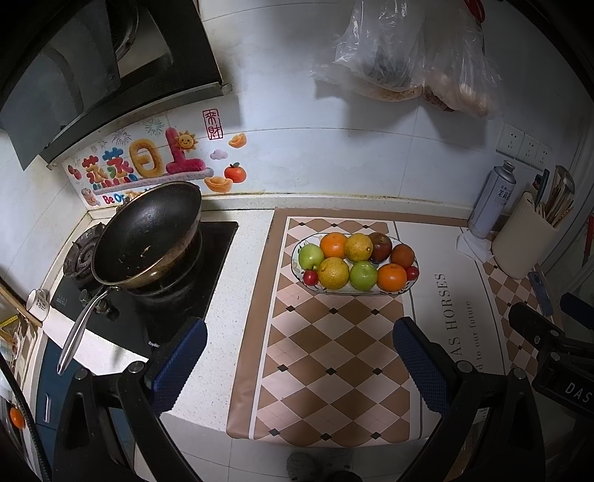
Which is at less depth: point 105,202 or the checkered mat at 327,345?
The checkered mat at 327,345.
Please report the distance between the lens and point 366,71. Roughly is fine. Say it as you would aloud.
Two hundred fifty-two millimetres.
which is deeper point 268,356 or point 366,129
Point 366,129.
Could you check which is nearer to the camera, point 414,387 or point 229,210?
Point 414,387.
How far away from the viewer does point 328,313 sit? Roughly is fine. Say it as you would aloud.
Four hundred twenty-nine millimetres.
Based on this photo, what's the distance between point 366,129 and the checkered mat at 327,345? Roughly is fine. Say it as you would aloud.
Four hundred sixty-two millimetres.
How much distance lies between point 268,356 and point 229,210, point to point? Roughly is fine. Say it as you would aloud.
Four hundred forty-five millimetres.
